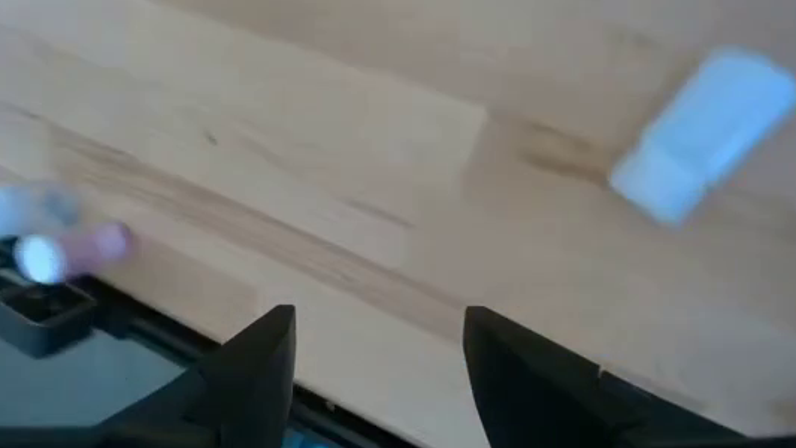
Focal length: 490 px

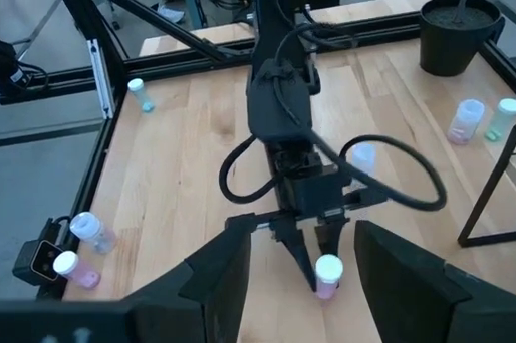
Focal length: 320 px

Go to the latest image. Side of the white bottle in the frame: left.
